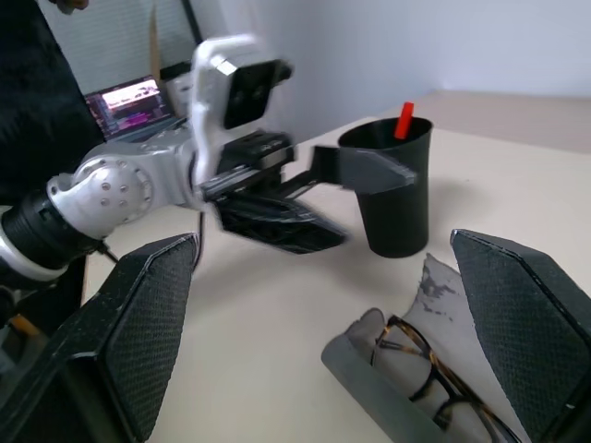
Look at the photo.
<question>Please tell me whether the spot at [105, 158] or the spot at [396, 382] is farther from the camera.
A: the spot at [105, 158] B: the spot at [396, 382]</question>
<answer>A</answer>
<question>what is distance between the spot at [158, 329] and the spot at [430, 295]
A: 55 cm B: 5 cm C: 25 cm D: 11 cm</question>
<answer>C</answer>
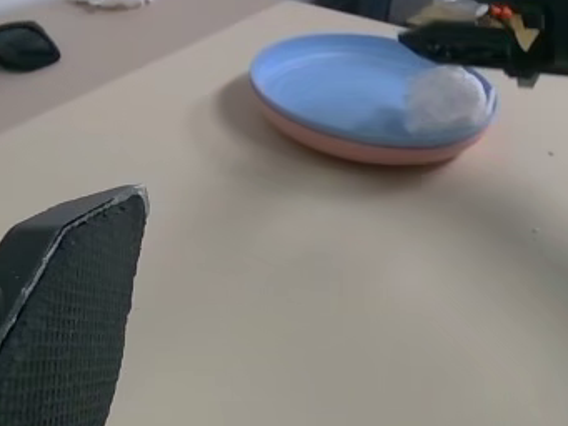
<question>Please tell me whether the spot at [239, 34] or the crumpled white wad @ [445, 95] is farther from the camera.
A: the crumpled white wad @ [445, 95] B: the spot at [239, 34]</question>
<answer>B</answer>
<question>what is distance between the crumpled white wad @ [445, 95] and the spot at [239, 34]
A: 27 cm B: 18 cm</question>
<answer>A</answer>
